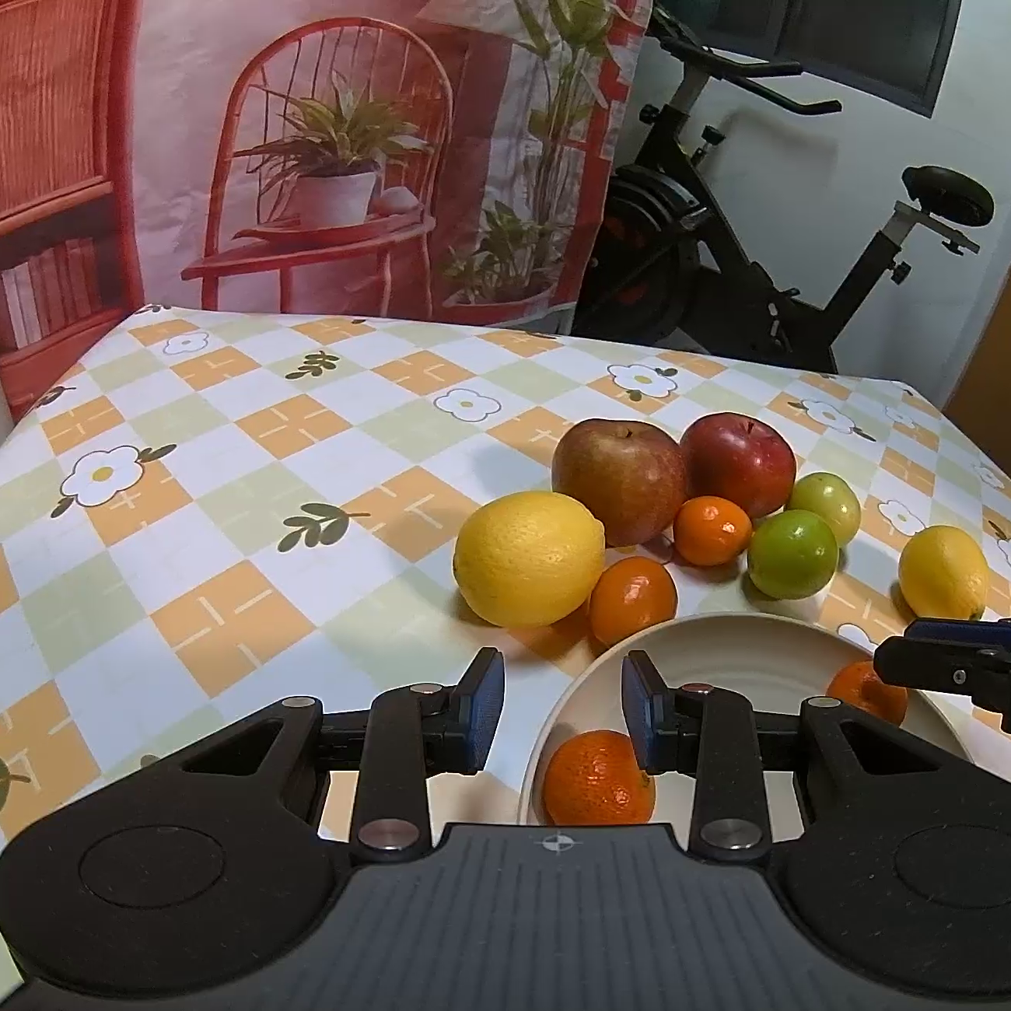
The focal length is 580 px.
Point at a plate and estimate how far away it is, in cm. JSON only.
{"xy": [780, 661], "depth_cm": 24.0}
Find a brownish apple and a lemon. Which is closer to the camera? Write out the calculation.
Brownish apple: pixel (624, 468), depth ≈ 26.1 cm
Lemon: pixel (529, 552), depth ≈ 21.8 cm
Compare the depths: 21.8 < 26.1
Closer to the camera: lemon
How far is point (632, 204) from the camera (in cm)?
125.9
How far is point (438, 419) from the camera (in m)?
0.357
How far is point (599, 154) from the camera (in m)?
1.113
